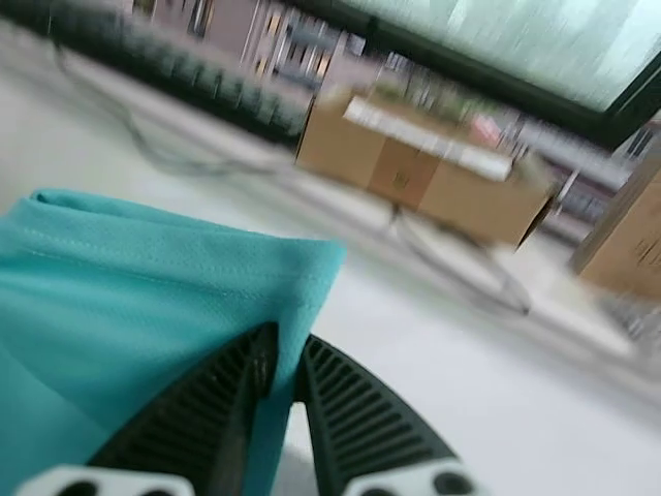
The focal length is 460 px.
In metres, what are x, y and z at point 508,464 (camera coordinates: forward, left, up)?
(0.416, -0.152, -0.192)

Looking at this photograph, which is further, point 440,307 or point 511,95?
point 511,95

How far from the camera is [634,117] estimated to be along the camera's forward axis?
0.71 meters

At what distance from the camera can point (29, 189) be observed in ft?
1.57

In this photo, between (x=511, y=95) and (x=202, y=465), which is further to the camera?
(x=511, y=95)

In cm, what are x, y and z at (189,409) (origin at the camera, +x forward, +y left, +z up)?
(9.2, 2.9, -3.2)

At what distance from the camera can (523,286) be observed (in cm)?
36.2

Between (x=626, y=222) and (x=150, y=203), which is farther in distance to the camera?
(x=150, y=203)

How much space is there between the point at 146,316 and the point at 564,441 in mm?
387

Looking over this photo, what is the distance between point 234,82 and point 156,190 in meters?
0.12

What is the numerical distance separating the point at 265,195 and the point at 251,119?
0.06 meters

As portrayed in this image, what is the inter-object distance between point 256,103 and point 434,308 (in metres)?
0.23

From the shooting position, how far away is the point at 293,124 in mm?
391

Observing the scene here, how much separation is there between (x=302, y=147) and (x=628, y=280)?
11.47 inches

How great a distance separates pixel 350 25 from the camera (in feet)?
2.41

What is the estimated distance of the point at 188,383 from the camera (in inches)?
3.89

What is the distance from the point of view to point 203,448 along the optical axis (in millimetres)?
83

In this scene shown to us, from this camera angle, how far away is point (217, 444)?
84 mm

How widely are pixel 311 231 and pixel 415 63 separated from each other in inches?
18.46

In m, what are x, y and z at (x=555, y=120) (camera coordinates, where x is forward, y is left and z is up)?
(0.735, -0.341, 0.201)

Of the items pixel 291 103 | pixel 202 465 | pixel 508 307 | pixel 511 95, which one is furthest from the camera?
pixel 511 95

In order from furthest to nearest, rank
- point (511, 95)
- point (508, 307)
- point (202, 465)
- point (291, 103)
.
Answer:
point (511, 95), point (291, 103), point (508, 307), point (202, 465)

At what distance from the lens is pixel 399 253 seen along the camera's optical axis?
1.196 ft
